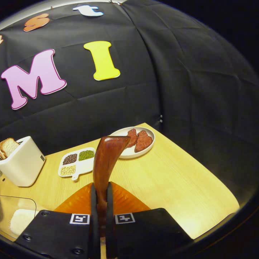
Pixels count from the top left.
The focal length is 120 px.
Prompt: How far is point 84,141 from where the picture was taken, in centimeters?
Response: roughly 64.6 centimeters

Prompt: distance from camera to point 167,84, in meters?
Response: roughly 0.692 meters

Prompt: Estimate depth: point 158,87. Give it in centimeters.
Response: roughly 74.0 centimeters

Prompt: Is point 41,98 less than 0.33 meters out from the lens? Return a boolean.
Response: false

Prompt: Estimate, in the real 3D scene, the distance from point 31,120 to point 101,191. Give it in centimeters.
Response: roughly 62.7 centimeters

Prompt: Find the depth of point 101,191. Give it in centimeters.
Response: roughly 10.4 centimeters

